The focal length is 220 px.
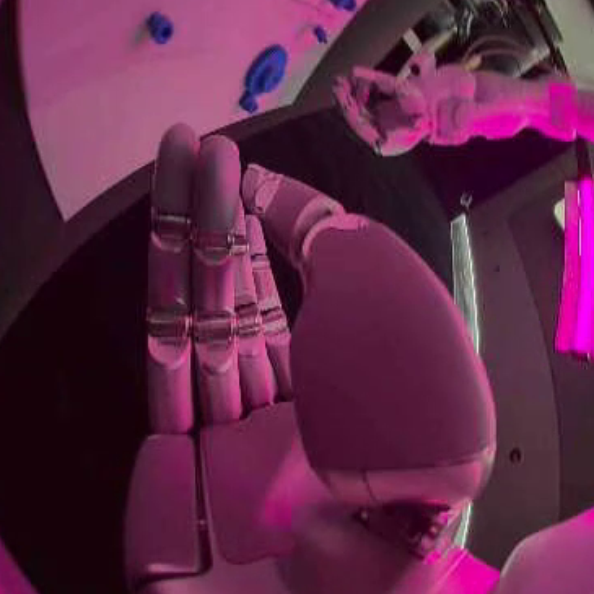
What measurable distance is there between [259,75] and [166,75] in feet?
0.39

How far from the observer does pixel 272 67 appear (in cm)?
20.1

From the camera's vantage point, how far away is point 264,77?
0.21 meters

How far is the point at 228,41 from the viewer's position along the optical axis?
139mm

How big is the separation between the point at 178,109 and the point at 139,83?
0.06 metres

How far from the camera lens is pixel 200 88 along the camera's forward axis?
166 millimetres

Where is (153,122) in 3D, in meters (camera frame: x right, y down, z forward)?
(-0.137, -0.125, 0.155)

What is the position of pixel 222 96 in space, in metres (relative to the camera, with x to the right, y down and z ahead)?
(-0.089, -0.180, 0.201)

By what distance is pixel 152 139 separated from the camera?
0.17 metres

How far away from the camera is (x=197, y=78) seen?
6.00 inches

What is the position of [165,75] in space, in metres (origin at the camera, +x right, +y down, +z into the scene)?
(-0.110, -0.138, 0.122)

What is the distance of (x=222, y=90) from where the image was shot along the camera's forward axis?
0.19m

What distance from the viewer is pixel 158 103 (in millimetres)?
141

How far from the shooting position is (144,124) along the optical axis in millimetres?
145
